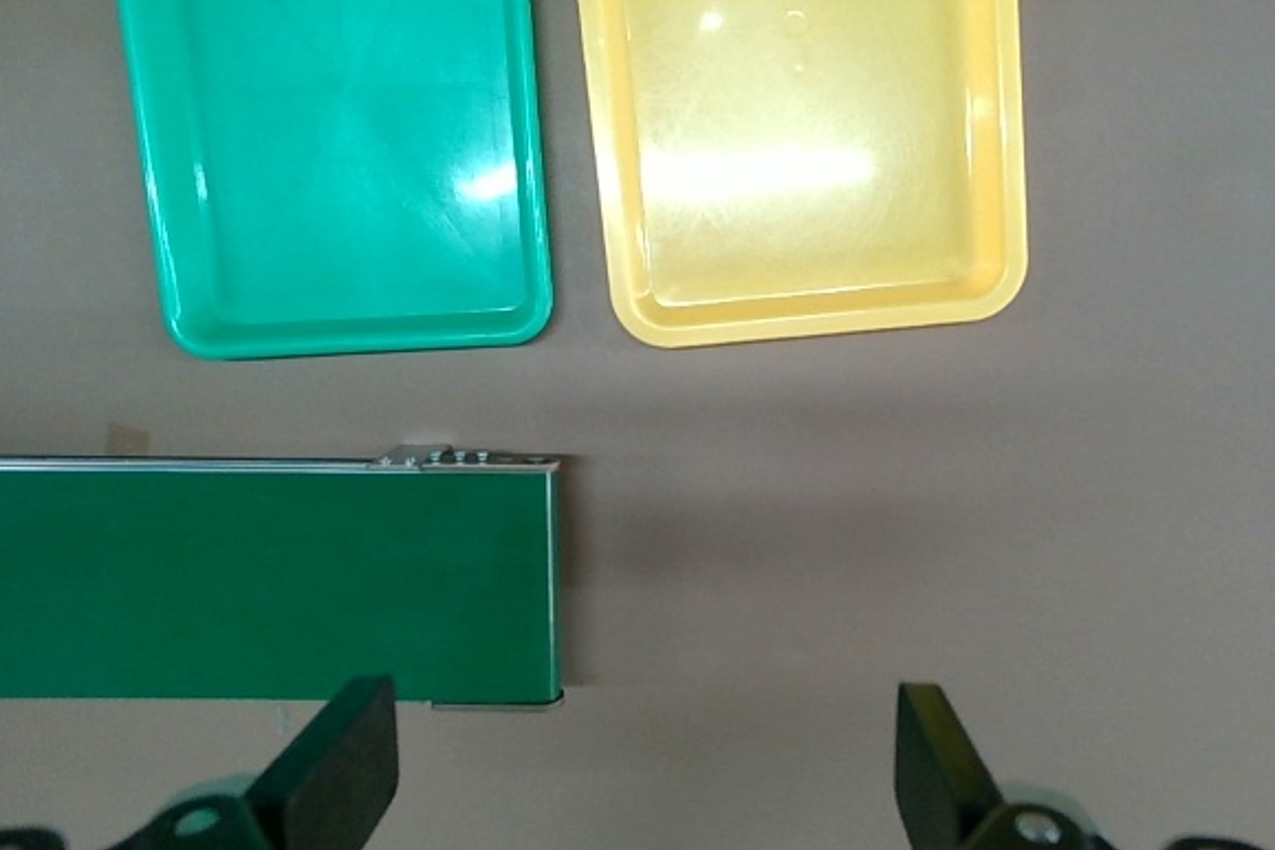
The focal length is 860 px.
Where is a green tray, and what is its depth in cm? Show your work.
Location: (324, 14)
Opposite edges: (137, 115), (533, 87)
Size in the image = √((533 − 137)² + (115 − 87)²) = 397 px
Real size ≈ 24.9 cm
Depth = focal length × real size / size in the image = 860 × 24.9 / 397 = 53.9 cm
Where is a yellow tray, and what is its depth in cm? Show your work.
Location: (800, 25)
Opposite edges: (591, 105), (1018, 88)
Size in the image = √((1018 − 591)² + (105 − 88)²) = 427 px
Real size ≈ 26.4 cm
Depth = focal length × real size / size in the image = 860 × 26.4 / 427 = 53.2 cm
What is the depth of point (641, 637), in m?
0.601
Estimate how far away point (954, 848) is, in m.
0.114
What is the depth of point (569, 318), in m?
0.569
